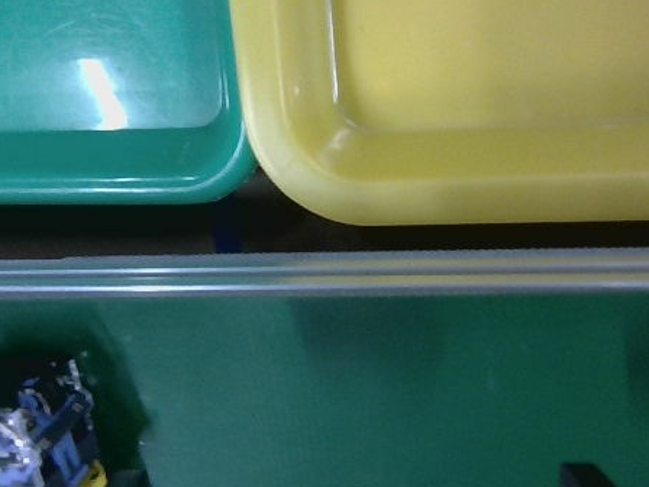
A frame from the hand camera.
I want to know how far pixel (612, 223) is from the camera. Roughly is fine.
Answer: It's 20 cm away.
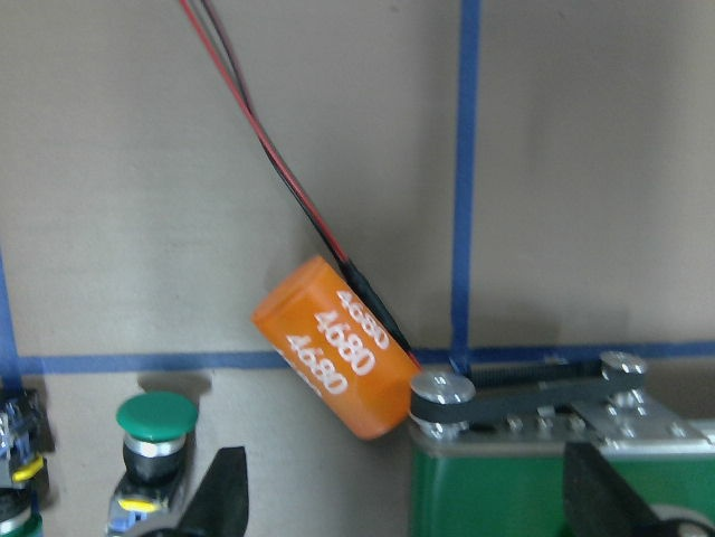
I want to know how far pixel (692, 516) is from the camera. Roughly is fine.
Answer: It's 24 cm away.
